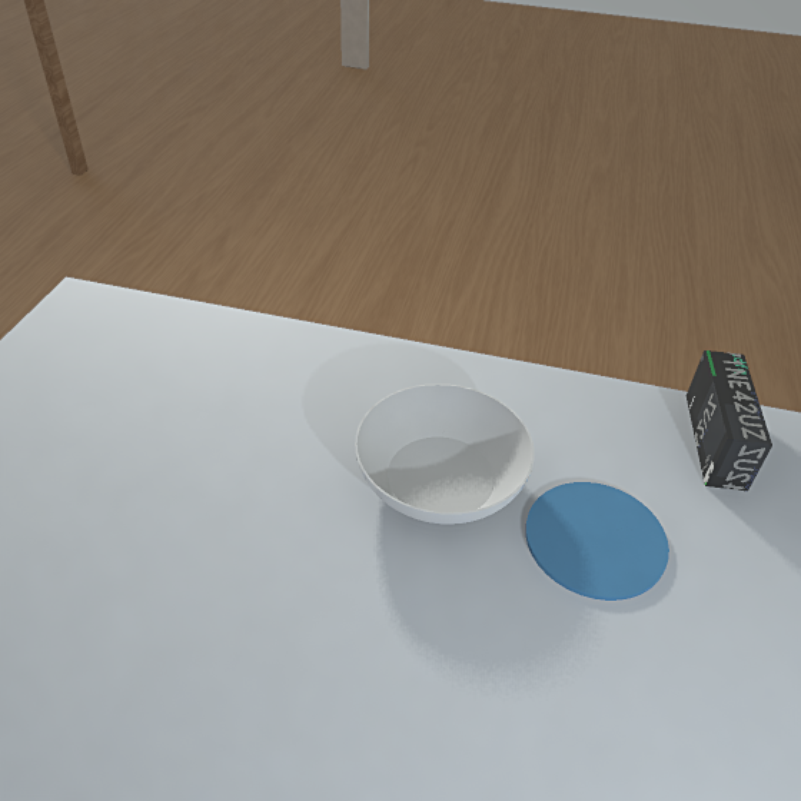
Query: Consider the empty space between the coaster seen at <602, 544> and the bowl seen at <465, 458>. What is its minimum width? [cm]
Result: about 2 cm
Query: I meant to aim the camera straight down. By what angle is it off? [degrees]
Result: about 47°
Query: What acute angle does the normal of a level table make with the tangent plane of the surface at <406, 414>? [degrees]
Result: about 35°
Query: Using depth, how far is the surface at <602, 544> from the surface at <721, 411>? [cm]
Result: about 13 cm
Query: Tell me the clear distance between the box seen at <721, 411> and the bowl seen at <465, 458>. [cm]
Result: about 13 cm
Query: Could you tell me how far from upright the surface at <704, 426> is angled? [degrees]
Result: about 0°
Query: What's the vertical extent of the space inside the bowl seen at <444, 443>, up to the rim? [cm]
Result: about 3 cm
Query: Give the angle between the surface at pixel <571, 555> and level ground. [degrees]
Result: about 0°
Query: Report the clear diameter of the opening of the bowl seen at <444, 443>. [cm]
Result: about 12 cm
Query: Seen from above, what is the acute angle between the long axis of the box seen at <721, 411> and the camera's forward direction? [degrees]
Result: about 6°
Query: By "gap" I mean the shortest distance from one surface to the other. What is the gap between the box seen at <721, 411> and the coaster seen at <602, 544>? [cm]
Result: about 5 cm
